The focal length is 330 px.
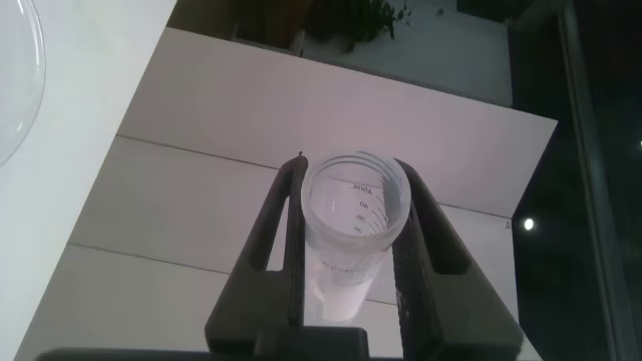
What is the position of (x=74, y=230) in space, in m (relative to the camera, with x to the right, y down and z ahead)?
(-0.764, 0.143, 1.010)

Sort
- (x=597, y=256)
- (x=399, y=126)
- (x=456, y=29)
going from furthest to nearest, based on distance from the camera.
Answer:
(x=456, y=29), (x=597, y=256), (x=399, y=126)

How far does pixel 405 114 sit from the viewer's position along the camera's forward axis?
114.0 centimetres

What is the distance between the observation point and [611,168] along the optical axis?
8.779 ft

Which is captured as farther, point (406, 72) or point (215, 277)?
point (406, 72)

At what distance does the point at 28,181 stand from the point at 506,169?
134.4cm

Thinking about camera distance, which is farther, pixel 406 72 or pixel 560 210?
pixel 406 72

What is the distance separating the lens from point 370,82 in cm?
110.8

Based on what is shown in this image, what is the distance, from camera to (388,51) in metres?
3.790

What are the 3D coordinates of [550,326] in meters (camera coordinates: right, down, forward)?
(1.929, 1.183, 2.685)

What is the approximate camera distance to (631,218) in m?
2.482

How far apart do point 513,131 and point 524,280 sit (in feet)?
8.065

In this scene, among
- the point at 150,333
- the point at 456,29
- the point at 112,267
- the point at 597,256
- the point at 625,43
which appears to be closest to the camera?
the point at 150,333

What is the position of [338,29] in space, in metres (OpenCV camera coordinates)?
(0.230, -1.797, 3.766)

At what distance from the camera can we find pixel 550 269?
2796mm

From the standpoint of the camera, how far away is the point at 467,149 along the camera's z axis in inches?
46.82

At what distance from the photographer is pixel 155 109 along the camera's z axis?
1.129 metres

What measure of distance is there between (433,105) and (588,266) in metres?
2.343

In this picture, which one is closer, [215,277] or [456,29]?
[215,277]

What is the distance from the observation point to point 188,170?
1.145 metres

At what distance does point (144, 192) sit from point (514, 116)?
130.8cm

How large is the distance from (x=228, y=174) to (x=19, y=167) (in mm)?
945

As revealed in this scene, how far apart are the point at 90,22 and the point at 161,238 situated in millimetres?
888
